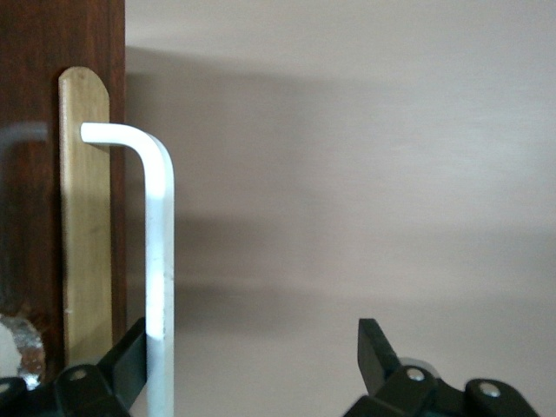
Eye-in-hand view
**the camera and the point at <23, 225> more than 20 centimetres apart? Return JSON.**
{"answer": false}

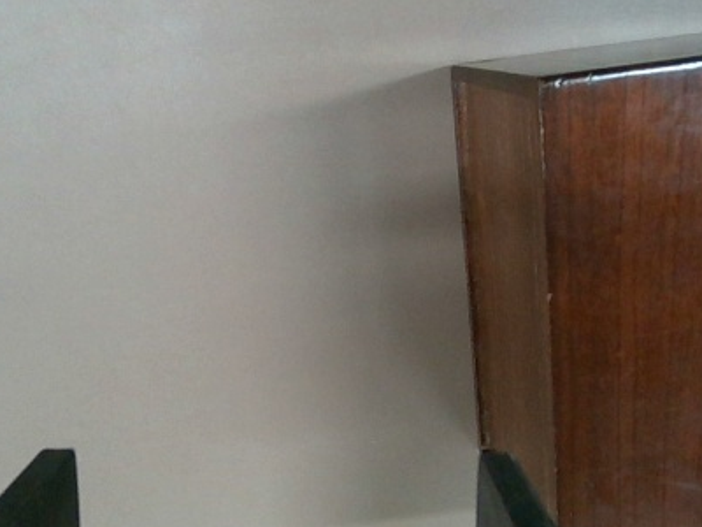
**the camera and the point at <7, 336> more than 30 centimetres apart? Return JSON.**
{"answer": true}

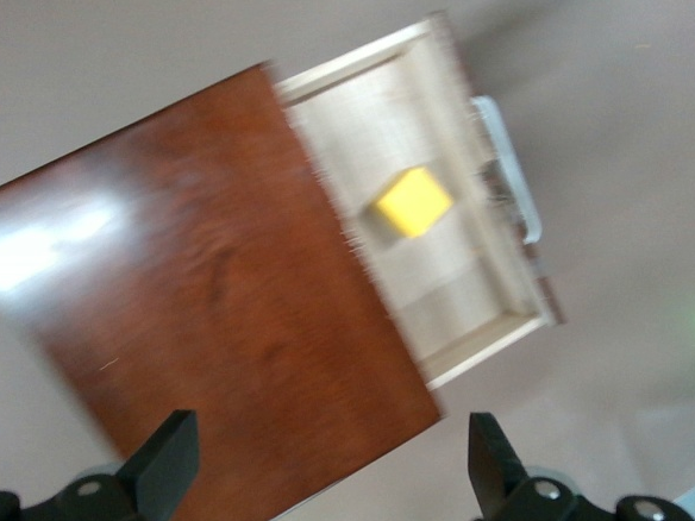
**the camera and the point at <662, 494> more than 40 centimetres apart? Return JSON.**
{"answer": true}

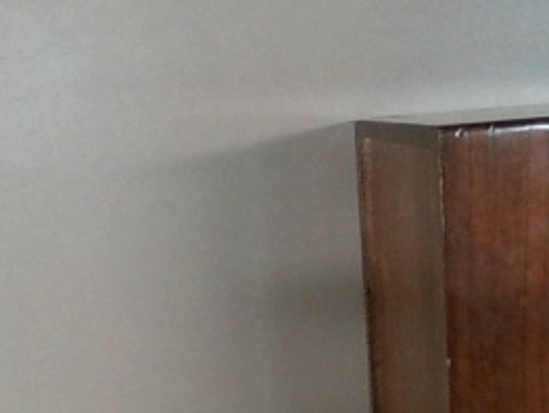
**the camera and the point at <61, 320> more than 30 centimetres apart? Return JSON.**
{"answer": true}

